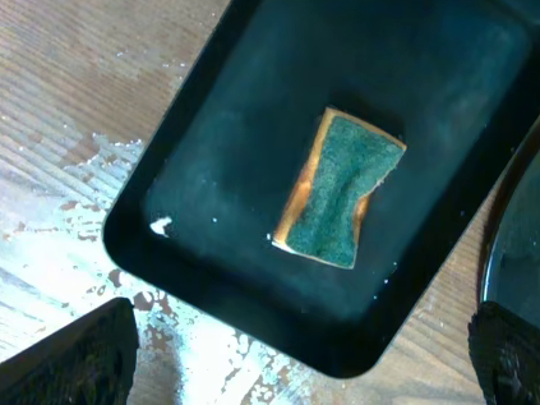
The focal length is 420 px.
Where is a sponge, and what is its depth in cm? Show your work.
Position in the image: (356, 153)
Endpoints: (311, 257), (367, 124)
Apparent span = √((367 − 311)² + (257 − 124)²) = 144 px
Physical span ≈ 8.9 cm
Depth = focal length × physical span ÷ apparent span = 420 × 8.9 ÷ 144 = 26.0 cm
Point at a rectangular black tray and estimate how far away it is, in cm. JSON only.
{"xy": [416, 35], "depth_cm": 27.3}
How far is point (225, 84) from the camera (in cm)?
26.6
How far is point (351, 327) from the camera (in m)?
0.298
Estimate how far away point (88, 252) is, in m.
0.275
